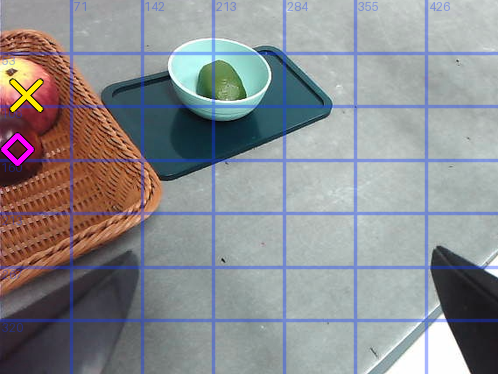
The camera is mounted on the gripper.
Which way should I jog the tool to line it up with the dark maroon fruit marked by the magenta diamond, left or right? left
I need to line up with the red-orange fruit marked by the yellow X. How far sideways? 24.9 centimetres to the left, more or less.
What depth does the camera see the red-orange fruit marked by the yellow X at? Maybe 38.1 centimetres.
